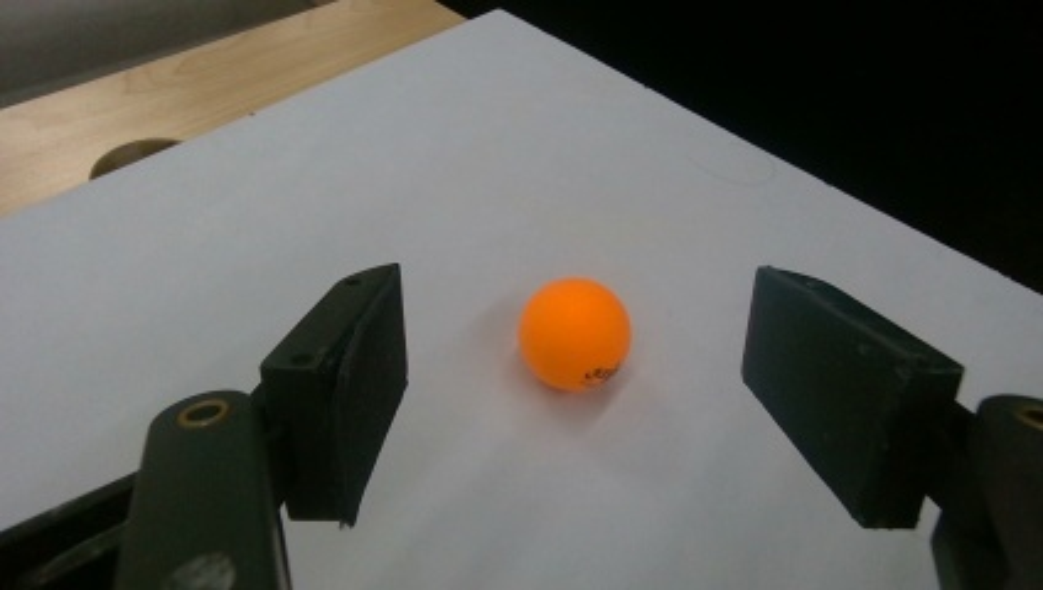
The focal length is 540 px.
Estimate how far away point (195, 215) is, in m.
0.224
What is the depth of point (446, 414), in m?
0.187
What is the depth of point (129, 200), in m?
0.223
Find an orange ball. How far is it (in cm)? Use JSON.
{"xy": [574, 335], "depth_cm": 17.8}
